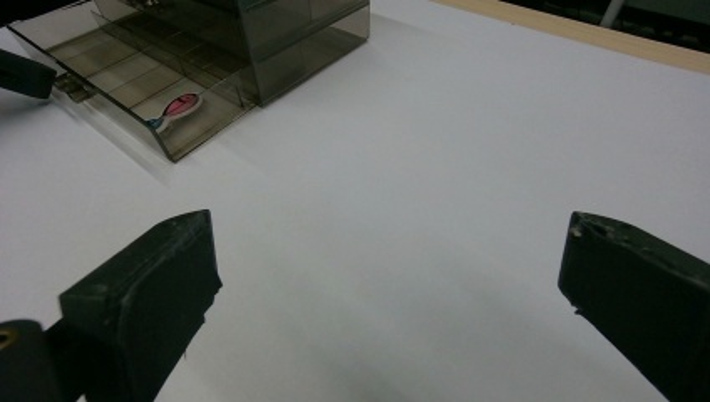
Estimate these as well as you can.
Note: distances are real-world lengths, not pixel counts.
<question>Tell me the distance between point column 288, row 252 and point column 148, row 42.</question>
<answer>0.266 m</answer>
<question>Give the 3D distance separating point column 421, row 191 and point column 292, row 113.</question>
<answer>0.115 m</answer>
<question>Who's farther from the camera here, point column 148, row 42 or point column 486, row 208?</question>
<answer>Point column 148, row 42</answer>
<question>distance camera point column 288, row 252</question>
<answer>0.189 m</answer>
